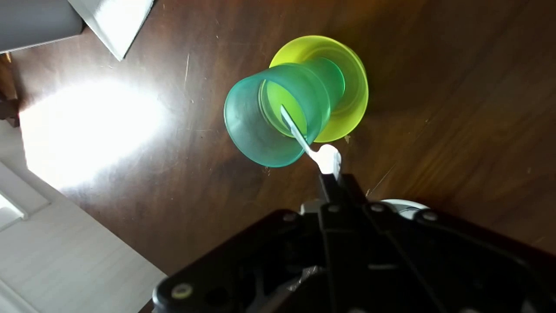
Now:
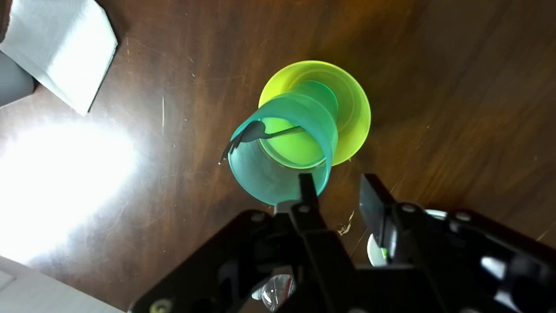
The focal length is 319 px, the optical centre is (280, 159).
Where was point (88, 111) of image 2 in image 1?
[124, 57]
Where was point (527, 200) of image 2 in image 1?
[514, 212]
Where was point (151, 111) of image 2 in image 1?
[177, 65]
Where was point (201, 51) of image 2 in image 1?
[227, 14]
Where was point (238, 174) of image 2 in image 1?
[231, 129]
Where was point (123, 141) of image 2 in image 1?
[149, 90]
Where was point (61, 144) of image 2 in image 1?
[99, 84]
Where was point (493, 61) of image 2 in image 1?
[500, 64]
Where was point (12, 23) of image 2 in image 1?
out of view
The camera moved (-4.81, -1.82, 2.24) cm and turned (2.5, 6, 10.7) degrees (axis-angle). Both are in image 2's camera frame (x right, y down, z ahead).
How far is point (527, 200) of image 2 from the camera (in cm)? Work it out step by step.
Same point in image 1: (514, 212)
Lens distortion: small
Without the rotation = (514, 212) rotated by (-2.5, -6, -10.7) degrees = (474, 183)
Disparity in x = 474 - 527 = -53 px
Pixels from centre = 474 - 280 = 194 px
Depth = (focal length * move right - pixels from centre * move ahead) / disparity = (319 * (-4.81) - 194 * 2.24) / (-53) = (-1534.39 - 434.56) / (-53) = -1968.95 / (-53) = 37.1 cm
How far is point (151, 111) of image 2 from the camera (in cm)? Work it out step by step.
Same point in image 1: (177, 65)
Lens distortion: small
Without the rotation = (177, 65) rotated by (-2.5, -6, -10.7) degrees = (125, 101)
Disparity in x = 125 - 151 = -26 px
Pixels from centre = 125 - 280 = -155 px
Depth = (focal length * move right - pixels from centre * move ahead) / disparity = (319 * (-4.81) - (-155) * 2.24) / (-26) = (-1534.39 - (-347.2)) / (-26) = -1187.19 / (-26) = 45.7 cm
